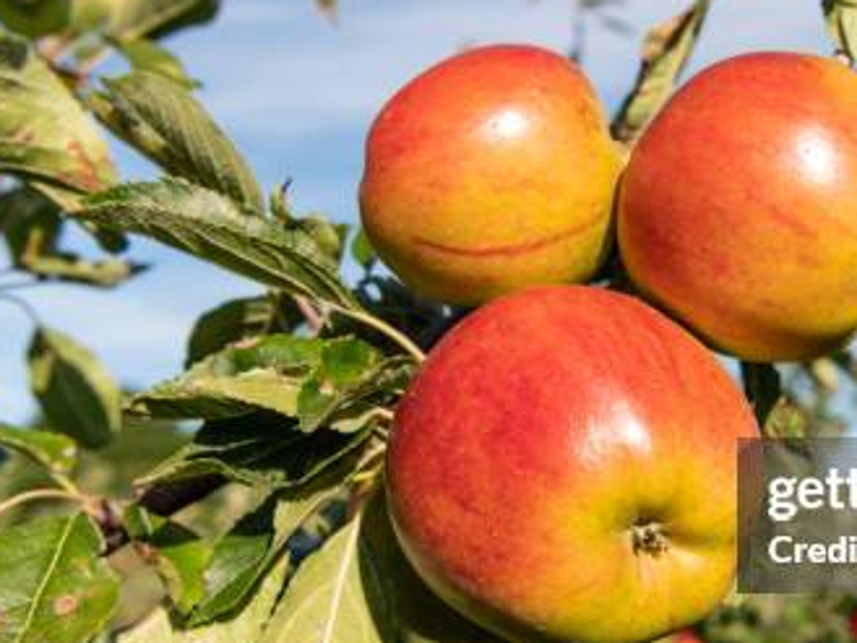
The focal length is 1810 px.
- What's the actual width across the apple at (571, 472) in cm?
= 7.5
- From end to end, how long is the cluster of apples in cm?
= 13.8
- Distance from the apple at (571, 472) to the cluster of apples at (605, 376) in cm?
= 2.1
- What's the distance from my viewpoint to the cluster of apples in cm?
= 36.6
